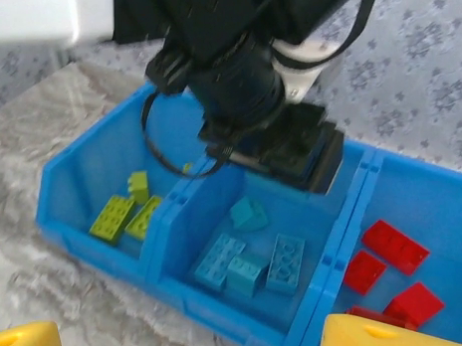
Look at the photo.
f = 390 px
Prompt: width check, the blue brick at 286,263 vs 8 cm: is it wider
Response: nope

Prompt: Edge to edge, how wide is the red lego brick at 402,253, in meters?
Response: 0.035 m

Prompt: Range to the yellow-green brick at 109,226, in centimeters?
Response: 47.1 cm

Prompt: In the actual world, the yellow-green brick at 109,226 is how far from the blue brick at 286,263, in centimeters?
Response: 21.2 cm

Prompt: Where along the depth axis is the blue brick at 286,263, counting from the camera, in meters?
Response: 0.436 m

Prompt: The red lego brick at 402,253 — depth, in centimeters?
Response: 43.2 cm

